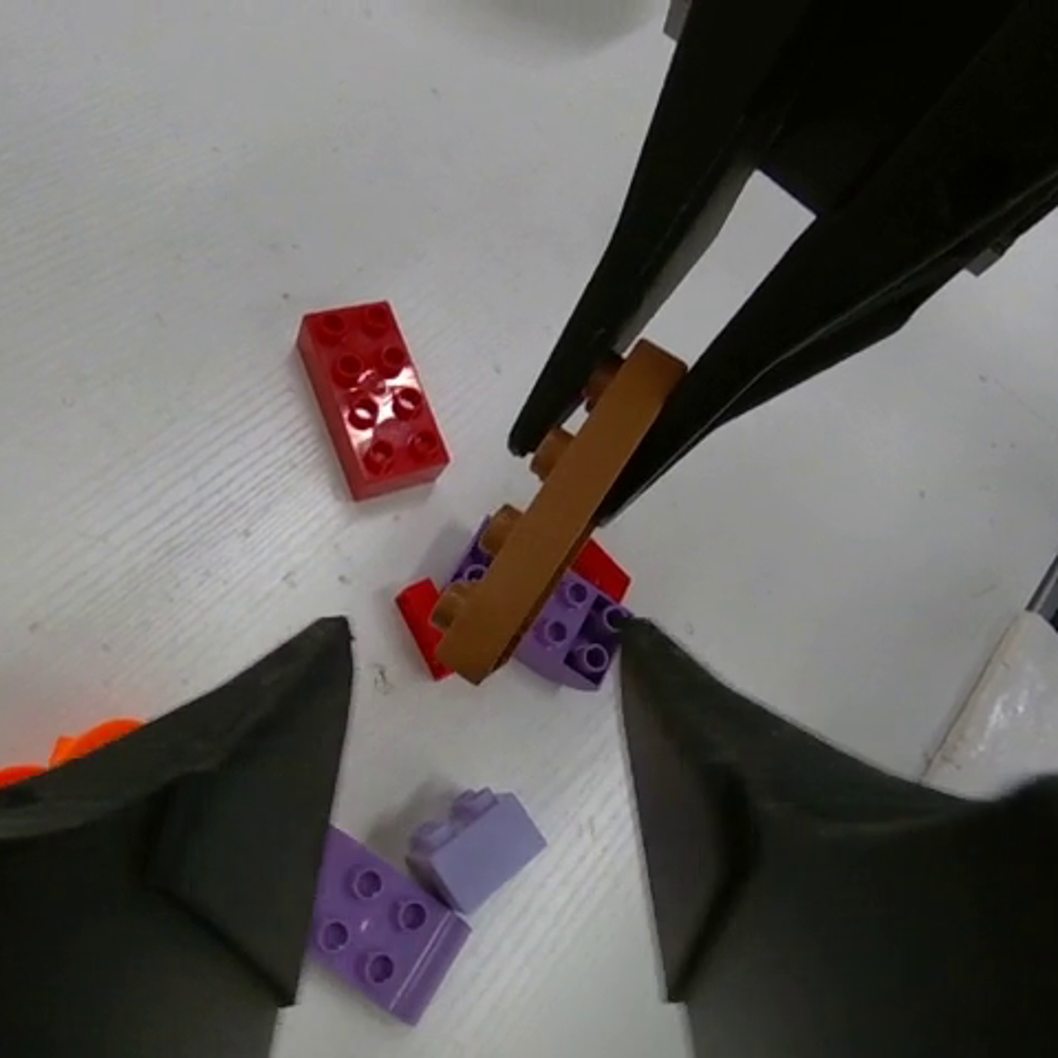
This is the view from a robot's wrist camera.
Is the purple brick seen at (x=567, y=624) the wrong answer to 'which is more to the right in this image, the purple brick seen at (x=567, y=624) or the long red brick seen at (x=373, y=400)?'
No
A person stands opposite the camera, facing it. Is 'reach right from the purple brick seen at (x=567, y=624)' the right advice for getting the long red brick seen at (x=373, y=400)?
Yes
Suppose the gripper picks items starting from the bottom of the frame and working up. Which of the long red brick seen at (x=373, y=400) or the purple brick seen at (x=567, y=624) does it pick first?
The purple brick
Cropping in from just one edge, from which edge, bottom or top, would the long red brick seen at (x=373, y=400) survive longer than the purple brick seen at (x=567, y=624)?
Bottom
